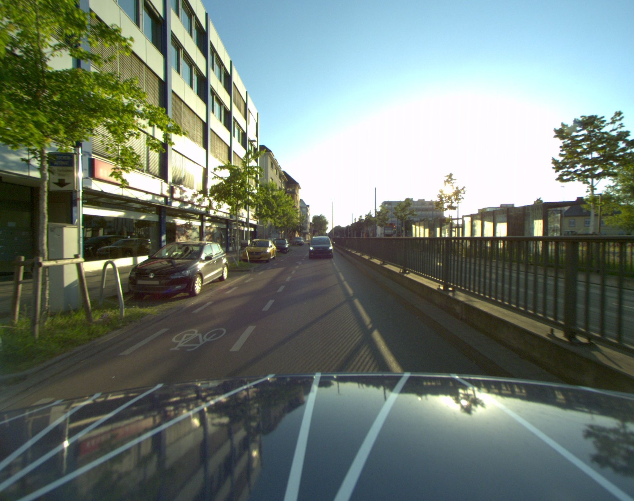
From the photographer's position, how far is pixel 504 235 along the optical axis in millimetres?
14965

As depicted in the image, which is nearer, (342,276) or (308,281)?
(308,281)

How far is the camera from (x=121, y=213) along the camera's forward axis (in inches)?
458

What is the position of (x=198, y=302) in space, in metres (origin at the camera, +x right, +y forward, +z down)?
(-3.18, 7.12, 1.38)

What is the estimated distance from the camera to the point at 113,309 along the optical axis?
599cm

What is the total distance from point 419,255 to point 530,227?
1130 centimetres

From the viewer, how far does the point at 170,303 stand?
6905mm

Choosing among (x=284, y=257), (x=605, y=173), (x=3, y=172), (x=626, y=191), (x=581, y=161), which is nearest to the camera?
(x=3, y=172)

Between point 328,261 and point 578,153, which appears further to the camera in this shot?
point 328,261

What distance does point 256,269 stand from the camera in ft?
45.3

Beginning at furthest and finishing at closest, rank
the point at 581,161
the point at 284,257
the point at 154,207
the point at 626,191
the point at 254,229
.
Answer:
the point at 626,191 > the point at 254,229 > the point at 284,257 > the point at 154,207 > the point at 581,161

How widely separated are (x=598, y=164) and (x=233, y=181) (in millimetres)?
13332

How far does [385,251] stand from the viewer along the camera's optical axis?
951 cm

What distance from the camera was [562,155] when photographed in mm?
9340

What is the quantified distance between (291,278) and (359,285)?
3093 mm

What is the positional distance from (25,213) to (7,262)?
5.52 ft

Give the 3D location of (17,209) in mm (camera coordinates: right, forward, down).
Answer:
(-9970, 8778, -1353)

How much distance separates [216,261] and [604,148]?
13360mm

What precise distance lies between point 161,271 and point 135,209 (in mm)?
10079

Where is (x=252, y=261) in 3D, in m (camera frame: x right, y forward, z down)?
(-4.42, 18.03, 0.76)

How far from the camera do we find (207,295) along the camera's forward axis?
26.2 ft

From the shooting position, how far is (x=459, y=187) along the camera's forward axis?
18824 millimetres

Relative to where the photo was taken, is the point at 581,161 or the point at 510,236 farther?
the point at 510,236
